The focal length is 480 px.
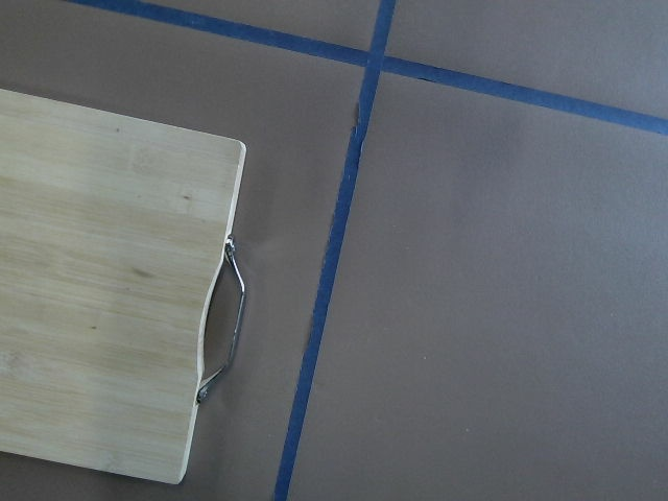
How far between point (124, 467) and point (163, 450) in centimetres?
3.0

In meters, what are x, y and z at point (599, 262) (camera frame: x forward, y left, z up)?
(0.344, -0.188, -0.010)

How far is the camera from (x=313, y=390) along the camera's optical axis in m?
0.345

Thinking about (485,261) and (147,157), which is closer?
(147,157)

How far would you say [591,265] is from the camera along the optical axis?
0.344 m

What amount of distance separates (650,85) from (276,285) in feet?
0.970

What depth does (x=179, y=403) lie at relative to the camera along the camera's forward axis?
33.5 centimetres

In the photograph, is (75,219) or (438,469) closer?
(75,219)

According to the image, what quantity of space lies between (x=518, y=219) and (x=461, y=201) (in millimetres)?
42

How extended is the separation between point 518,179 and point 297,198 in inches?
6.07

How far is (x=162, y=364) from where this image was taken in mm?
332

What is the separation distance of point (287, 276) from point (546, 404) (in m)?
0.210

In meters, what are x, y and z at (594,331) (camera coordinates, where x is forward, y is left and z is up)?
(0.348, -0.187, -0.060)

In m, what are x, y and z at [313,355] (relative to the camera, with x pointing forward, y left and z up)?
(0.343, 0.015, -0.076)

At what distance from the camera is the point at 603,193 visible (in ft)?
1.114

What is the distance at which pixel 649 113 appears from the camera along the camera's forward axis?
1.100 feet

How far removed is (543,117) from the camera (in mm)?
334

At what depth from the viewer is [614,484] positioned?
35.8 cm

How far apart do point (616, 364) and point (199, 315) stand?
0.984 ft

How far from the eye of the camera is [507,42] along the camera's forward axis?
329 millimetres
